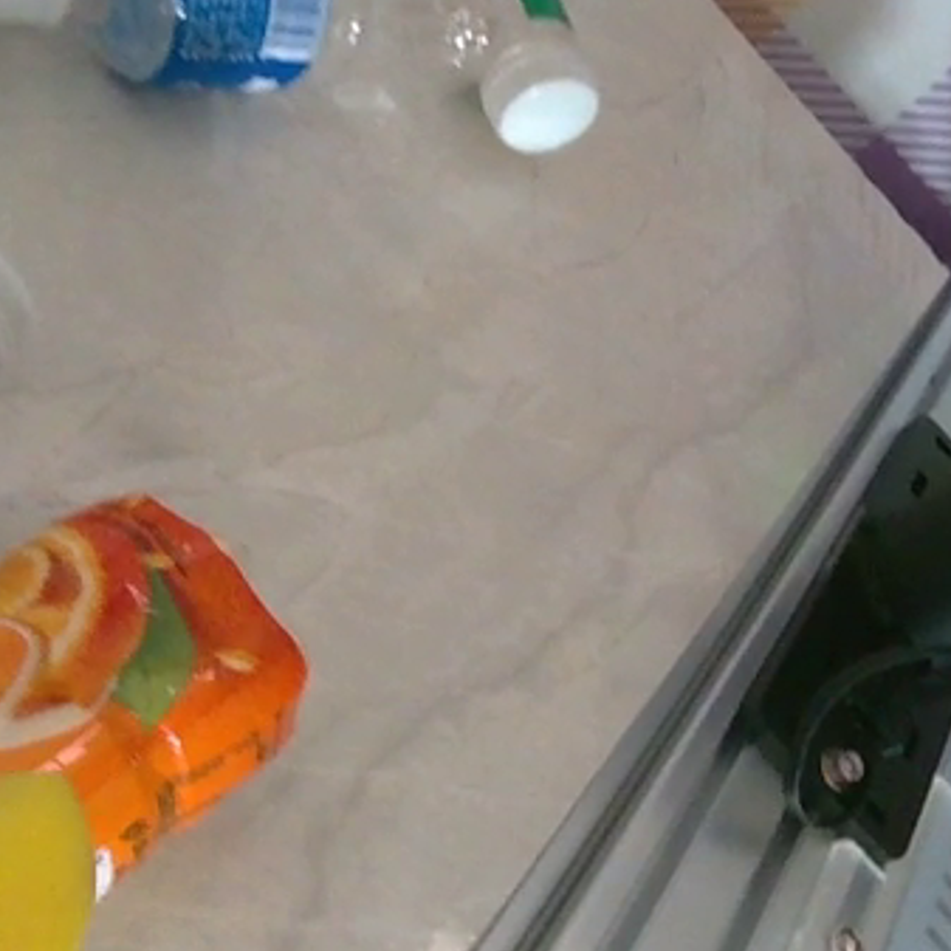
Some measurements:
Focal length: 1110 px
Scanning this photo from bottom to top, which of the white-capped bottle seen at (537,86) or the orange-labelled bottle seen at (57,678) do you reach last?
The white-capped bottle.
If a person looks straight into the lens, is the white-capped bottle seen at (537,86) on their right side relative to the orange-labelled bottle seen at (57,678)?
No.
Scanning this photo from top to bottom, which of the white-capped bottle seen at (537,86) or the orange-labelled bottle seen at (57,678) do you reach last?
The orange-labelled bottle.
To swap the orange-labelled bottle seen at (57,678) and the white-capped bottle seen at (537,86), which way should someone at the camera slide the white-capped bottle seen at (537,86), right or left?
Left.
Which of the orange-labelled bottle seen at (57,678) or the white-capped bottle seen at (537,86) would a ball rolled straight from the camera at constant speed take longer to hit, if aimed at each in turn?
The white-capped bottle.
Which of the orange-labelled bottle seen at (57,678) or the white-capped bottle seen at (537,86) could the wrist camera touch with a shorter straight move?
The orange-labelled bottle.
